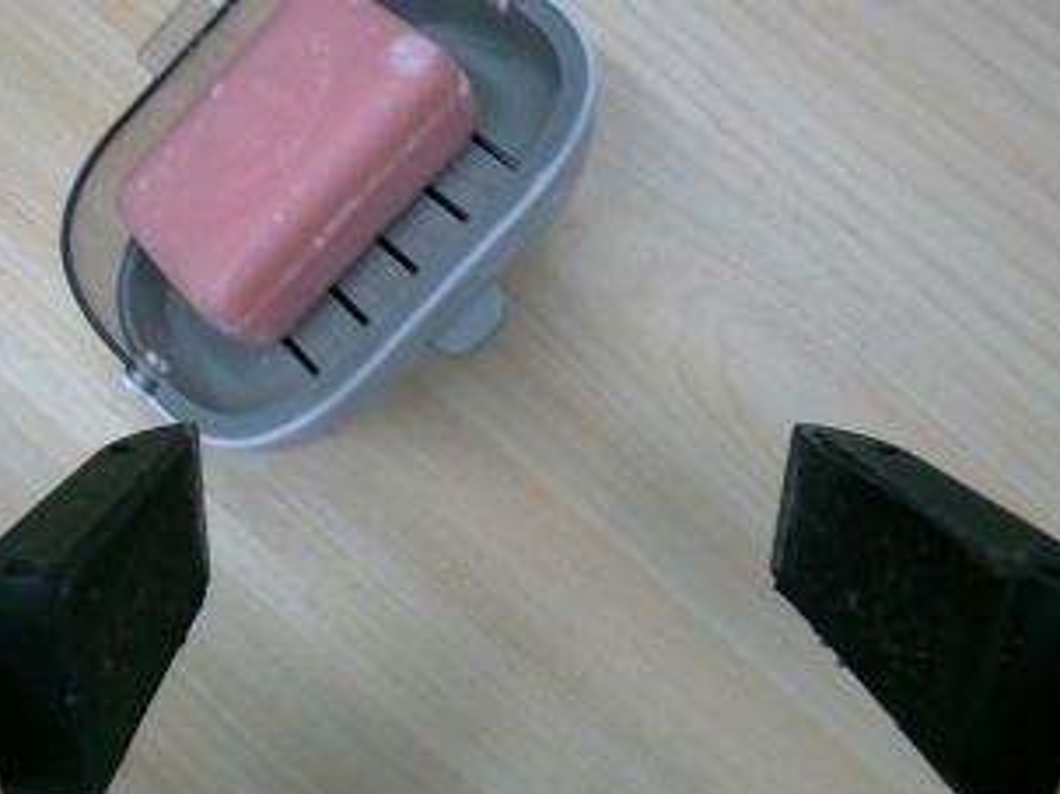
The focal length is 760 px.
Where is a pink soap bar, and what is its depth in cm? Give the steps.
Position in the image: (299, 152)
Opposite edges: (216, 82), (377, 232)
Span in the image = √((377 - 216)² + (232 - 82)²) = 220 px
Physical span ≈ 4.7 cm
Distance = focal length · physical span / span in the image = 760 · 4.7 / 220 = 16.2 cm
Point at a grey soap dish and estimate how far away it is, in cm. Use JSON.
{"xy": [229, 397], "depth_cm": 19.0}
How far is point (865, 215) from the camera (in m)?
0.217
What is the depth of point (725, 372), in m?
0.220
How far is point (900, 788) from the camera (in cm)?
21.9
